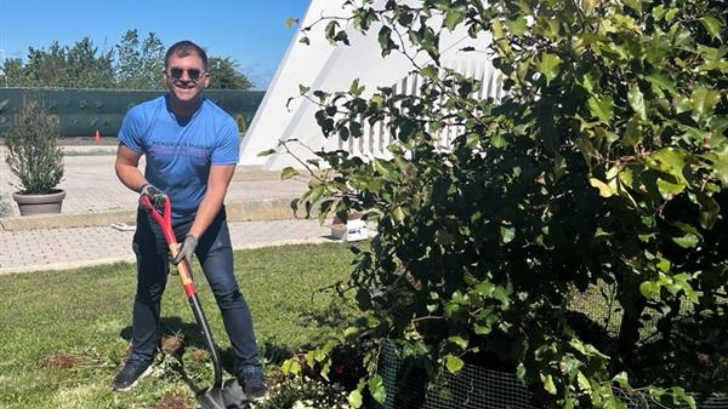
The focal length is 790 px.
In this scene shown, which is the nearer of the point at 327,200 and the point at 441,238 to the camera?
the point at 441,238

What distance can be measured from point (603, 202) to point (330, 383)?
1.75 metres

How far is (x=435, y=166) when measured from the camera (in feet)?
8.62

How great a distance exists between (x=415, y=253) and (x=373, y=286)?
1.80 feet

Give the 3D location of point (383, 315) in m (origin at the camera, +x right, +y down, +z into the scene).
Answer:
(0.06, 0.37, 2.66)

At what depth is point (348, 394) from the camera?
3.40 metres

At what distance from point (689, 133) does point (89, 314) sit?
507 centimetres

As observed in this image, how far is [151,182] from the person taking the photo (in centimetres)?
406

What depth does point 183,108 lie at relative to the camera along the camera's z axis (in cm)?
388

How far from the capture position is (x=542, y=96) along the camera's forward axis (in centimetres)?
202

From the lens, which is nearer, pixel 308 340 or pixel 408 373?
pixel 408 373

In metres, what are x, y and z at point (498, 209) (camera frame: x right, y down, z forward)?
(0.40, 0.01, 2.38)

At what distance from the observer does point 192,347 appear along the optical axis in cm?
491

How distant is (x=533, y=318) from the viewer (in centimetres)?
249

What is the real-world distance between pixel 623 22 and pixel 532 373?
108cm

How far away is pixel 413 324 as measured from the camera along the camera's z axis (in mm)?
2635

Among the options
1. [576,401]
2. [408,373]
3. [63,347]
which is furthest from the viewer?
[63,347]

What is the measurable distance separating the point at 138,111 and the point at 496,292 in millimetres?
2335

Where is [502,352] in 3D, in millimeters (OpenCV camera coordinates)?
(442, 473, 2531)

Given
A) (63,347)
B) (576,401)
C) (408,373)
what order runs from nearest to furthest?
1. (576,401)
2. (408,373)
3. (63,347)

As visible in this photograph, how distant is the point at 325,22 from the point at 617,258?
508 inches

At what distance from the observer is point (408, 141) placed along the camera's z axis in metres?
2.96

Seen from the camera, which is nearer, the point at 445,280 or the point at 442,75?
the point at 445,280
